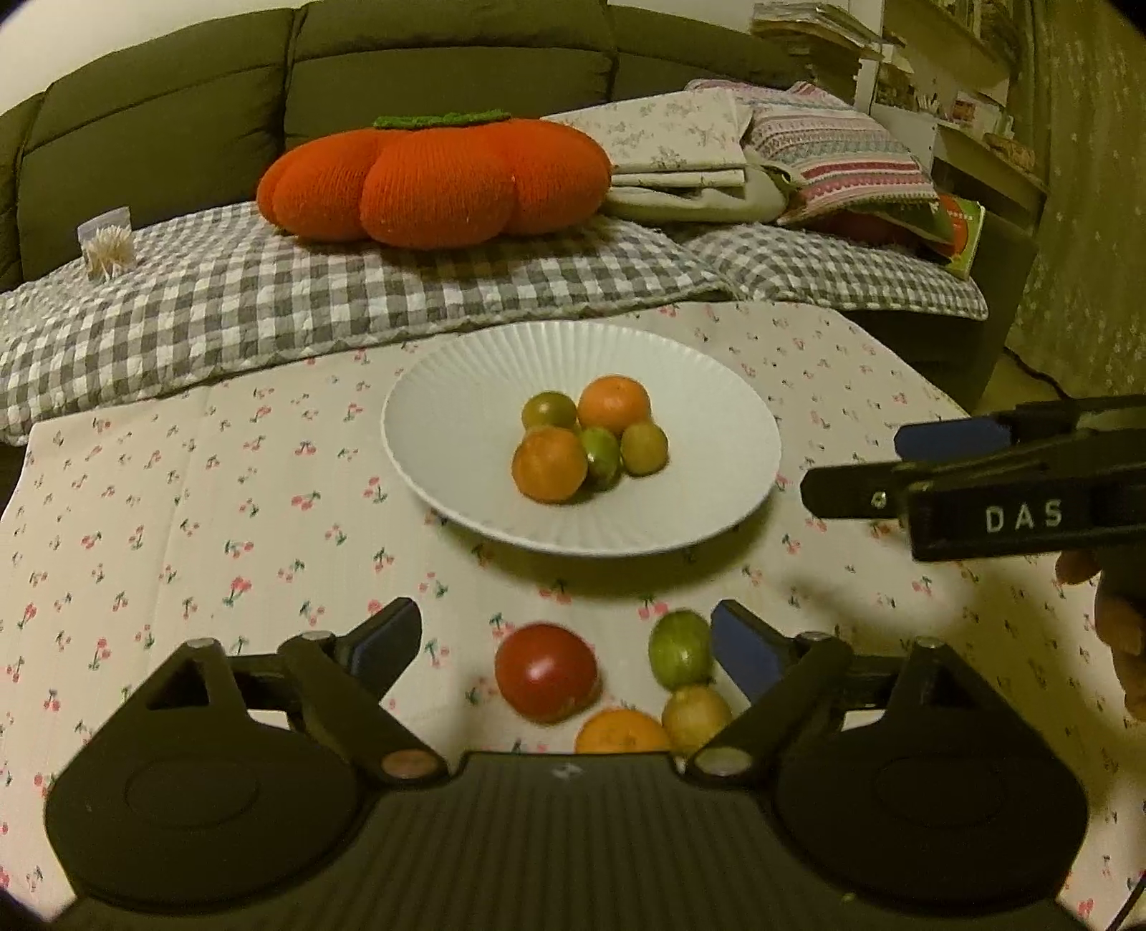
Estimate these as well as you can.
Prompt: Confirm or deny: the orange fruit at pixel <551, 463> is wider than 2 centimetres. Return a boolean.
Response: True

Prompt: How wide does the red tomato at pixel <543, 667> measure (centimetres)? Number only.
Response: 3.5

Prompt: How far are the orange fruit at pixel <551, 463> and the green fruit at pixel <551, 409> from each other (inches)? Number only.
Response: 2.4

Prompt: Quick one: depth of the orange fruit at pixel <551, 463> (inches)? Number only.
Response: 9.6

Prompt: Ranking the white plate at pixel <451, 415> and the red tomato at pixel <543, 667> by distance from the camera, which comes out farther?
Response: white plate

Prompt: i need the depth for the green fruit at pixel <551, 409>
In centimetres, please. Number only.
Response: 29.7

